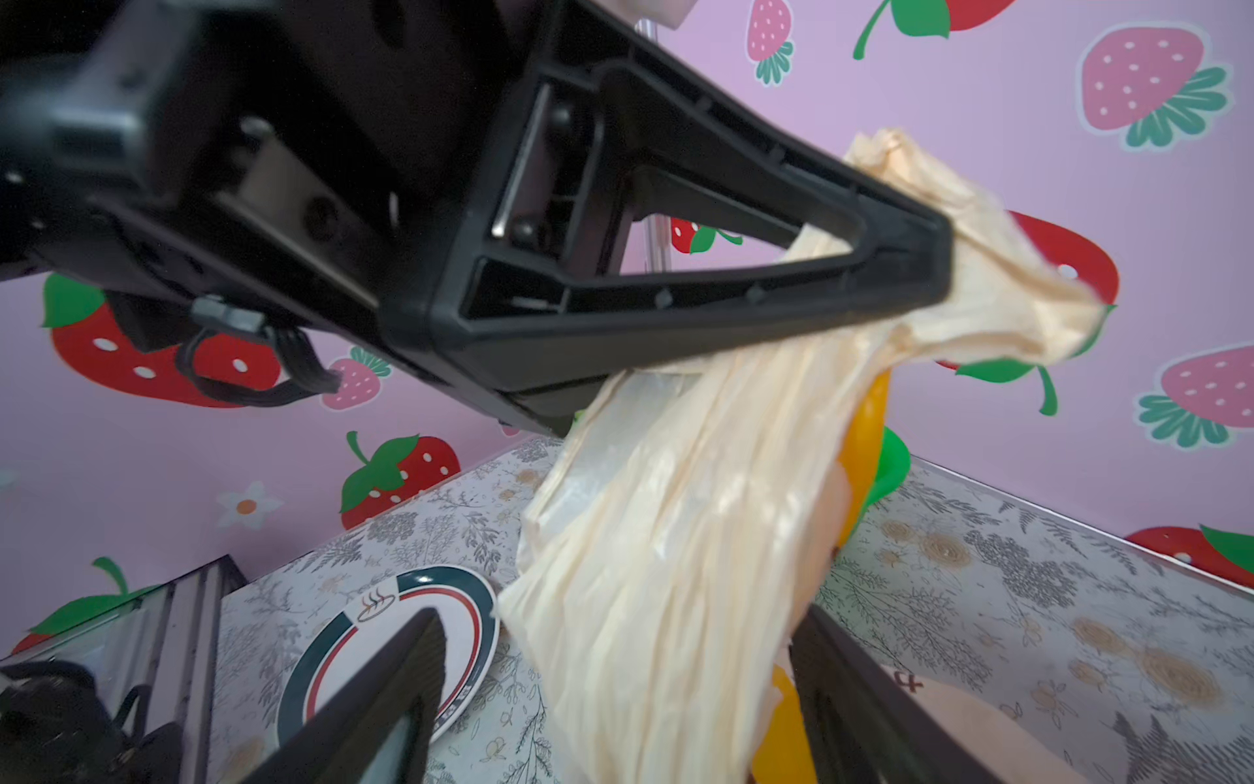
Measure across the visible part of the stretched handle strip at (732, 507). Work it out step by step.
Actual size ≈ 11.1 cm
Edge pixels: (559, 728), (984, 190)
Size in pixels = √((984 − 559)² + (728 − 190)²) = 686 px
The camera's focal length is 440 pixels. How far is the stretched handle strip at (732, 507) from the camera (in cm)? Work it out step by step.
Depth = focal length × actual size / size in pixels = 440 × 11.1 / 686 = 7.1 cm
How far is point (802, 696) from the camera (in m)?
0.090
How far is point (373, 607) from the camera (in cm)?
43.8
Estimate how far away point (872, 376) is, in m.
0.068
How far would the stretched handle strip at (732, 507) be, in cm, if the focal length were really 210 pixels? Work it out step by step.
Depth = focal length × actual size / size in pixels = 210 × 11.1 / 686 = 3.4 cm
